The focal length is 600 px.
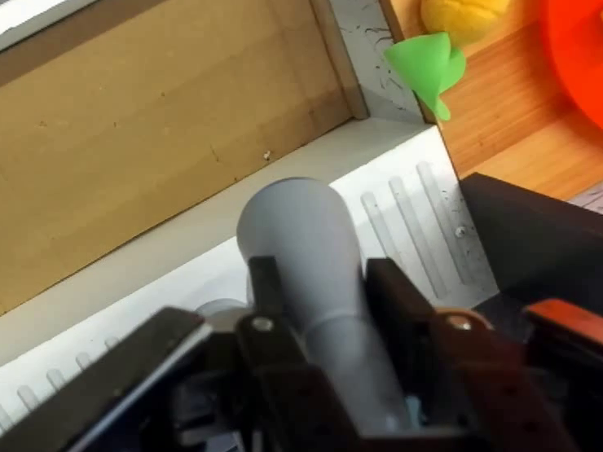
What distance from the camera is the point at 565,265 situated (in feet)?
0.984

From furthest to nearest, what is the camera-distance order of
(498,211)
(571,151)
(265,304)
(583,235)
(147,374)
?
1. (571,151)
2. (498,211)
3. (583,235)
4. (265,304)
5. (147,374)

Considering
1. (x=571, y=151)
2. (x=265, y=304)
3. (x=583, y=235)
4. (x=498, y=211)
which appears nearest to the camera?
(x=265, y=304)

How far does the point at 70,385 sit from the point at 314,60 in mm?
348

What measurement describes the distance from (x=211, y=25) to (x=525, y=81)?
19.1cm

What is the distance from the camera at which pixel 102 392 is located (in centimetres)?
9.9

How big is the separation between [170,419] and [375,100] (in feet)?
1.075

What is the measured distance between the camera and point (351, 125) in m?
0.427

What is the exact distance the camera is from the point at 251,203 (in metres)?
0.181

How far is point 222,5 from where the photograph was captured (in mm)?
383

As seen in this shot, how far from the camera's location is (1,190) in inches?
14.27

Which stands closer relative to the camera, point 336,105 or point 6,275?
point 6,275

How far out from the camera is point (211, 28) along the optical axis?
38.5 centimetres

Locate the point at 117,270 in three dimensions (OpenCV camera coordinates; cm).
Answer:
(-11.4, 2.8, 36.0)

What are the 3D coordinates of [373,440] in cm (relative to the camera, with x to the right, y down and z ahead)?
(1.1, 3.4, 9.7)

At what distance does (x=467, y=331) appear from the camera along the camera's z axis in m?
0.129

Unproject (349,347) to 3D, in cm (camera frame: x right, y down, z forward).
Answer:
(1.1, 2.9, 14.3)

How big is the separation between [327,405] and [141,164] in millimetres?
326

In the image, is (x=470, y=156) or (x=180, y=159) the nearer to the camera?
(x=470, y=156)

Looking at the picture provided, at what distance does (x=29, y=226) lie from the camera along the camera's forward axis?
37.5cm

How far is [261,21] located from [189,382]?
327 mm

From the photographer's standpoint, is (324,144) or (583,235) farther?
(324,144)

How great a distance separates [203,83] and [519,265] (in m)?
0.223
